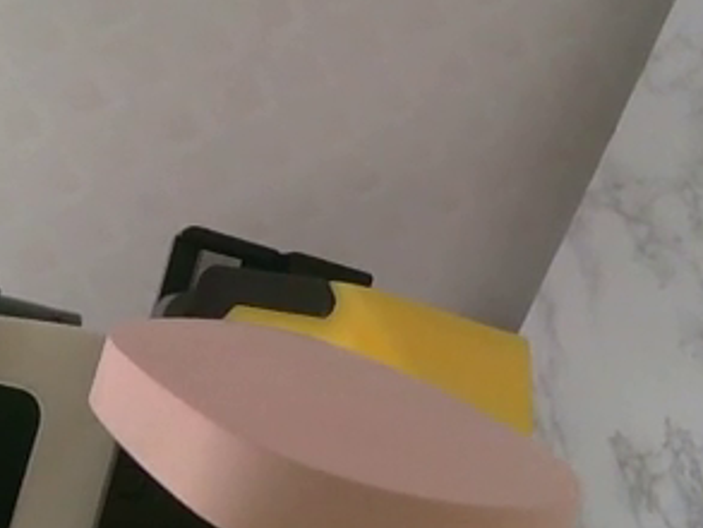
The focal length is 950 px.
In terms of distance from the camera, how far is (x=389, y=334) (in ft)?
0.45

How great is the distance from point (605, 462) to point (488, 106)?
291 millimetres

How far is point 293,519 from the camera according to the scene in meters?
0.07

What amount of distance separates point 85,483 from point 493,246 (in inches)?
25.18

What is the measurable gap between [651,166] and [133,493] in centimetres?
55.1

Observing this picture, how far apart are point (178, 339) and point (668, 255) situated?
0.56m

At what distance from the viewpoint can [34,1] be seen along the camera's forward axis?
63.9 cm

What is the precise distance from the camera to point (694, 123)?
63.0cm

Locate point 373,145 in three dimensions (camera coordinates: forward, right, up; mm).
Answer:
(744, 16, 93)

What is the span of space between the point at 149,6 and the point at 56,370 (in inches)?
20.45

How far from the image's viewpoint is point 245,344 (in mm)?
106

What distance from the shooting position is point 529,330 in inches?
29.88

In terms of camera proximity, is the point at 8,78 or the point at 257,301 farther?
the point at 8,78

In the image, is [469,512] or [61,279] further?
[61,279]

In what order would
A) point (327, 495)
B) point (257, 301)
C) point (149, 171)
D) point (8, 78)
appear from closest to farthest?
point (327, 495) < point (257, 301) < point (8, 78) < point (149, 171)

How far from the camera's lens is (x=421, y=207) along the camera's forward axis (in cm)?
77.5

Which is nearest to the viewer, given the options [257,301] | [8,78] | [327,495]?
[327,495]

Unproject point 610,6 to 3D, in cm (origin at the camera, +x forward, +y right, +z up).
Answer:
(74.3, 20.3, 20.2)

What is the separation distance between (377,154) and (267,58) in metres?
0.12

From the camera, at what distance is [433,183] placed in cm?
77.0

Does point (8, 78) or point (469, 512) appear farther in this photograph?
point (8, 78)

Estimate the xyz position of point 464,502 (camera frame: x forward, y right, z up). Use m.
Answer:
(0.072, 0.008, -0.018)

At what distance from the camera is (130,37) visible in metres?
0.67
